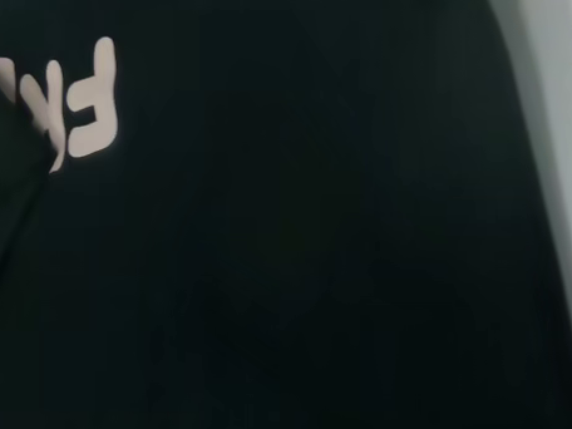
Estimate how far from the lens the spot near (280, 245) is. approx. 0.25 meters
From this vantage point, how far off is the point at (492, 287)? approx. 0.20 meters
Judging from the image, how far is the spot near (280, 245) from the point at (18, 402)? approx. 0.16 meters
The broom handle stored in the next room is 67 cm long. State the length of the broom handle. The broom handle is 67 cm long.
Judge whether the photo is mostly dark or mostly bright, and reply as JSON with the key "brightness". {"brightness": "dark"}
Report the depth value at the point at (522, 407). approx. 0.19 meters
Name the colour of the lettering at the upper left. Pale pinkish white
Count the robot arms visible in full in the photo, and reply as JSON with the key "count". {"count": 0}
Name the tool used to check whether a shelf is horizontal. A spirit level
